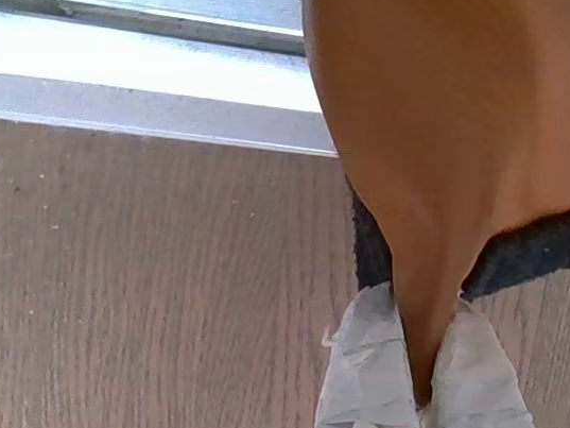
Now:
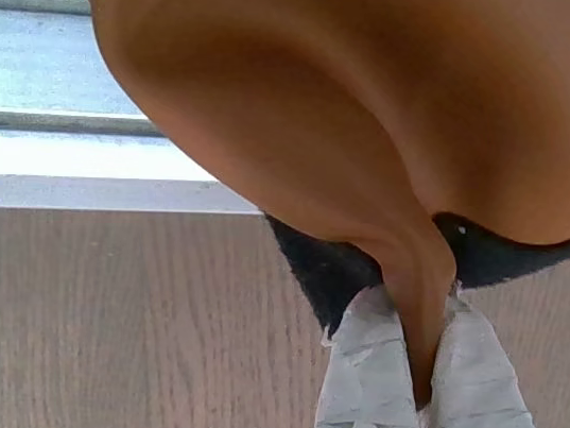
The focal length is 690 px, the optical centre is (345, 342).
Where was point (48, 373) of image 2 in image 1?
[167, 343]
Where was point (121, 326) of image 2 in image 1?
[252, 297]
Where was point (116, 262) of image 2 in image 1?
[256, 225]
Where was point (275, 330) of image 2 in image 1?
hidden
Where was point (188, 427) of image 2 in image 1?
[310, 418]
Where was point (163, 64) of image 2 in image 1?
moved
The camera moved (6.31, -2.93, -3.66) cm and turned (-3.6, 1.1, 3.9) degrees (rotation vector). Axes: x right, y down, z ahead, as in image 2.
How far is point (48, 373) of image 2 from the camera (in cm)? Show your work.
Match in image 1: (167, 343)
Lens distortion: small
Without the rotation = (167, 343) rotated by (3.6, -1.1, -3.9) degrees = (152, 312)
Parallax in x = 152 - 48 = 104 px
Pixels from centre = 152 - 345 = -193 px
Depth = (focal length · move right - pixels from centre · move ahead) / parallax = (690 · 6.31 - (-193) · (-3.66)) / 104 = (4353.9 - 706.38) / 104 = 3647.52 / 104 = 35.1 cm
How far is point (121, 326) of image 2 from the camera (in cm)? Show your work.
Match in image 1: (252, 297)
Lens distortion: small
Without the rotation = (252, 297) rotated by (3.6, -1.1, -3.9) degrees = (234, 260)
Parallax in x = 234 - 121 = 113 px
Pixels from centre = 234 - 345 = -111 px
Depth = (focal length · move right - pixels from centre · move ahead) / parallax = (690 · 6.31 - (-111) · (-3.66)) / 113 = (4353.9 - 406.26) / 113 = 3947.64 / 113 = 34.9 cm
